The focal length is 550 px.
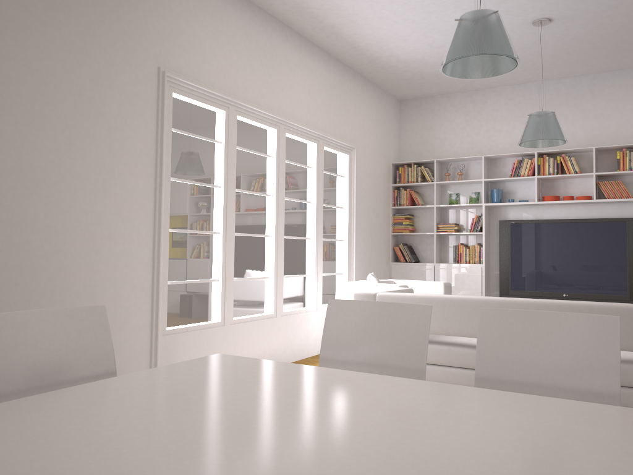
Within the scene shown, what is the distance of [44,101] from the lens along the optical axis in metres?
3.34

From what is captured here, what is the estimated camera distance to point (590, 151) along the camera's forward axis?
6.94 metres

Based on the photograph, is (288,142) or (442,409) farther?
(288,142)

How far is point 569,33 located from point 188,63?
4.04m

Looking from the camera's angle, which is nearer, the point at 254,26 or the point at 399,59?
the point at 254,26

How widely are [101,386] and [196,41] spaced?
11.6 feet

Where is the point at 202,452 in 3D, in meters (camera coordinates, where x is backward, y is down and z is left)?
(-1.11, 0.46, 0.23)

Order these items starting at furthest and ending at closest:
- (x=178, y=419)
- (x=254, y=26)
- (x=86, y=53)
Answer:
(x=254, y=26), (x=86, y=53), (x=178, y=419)

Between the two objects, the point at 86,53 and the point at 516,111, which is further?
the point at 516,111

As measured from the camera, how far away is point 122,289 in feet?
12.6

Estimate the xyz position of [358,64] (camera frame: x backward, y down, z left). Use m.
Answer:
(-6.84, -2.02, -0.53)

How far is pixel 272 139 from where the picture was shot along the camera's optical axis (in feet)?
18.2

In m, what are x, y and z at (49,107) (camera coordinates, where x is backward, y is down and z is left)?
(-3.37, -0.73, 1.64)

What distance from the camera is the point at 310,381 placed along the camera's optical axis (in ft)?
5.71

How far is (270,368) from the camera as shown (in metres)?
1.93

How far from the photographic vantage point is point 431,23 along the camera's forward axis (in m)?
5.61

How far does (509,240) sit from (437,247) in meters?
0.96

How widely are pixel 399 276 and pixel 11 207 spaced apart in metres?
5.65

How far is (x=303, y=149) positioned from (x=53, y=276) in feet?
10.7

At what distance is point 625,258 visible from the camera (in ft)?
21.9

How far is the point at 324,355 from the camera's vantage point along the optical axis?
92.6 inches

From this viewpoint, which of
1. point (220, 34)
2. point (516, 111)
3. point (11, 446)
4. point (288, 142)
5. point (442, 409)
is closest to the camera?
point (11, 446)

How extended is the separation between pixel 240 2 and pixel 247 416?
14.7ft
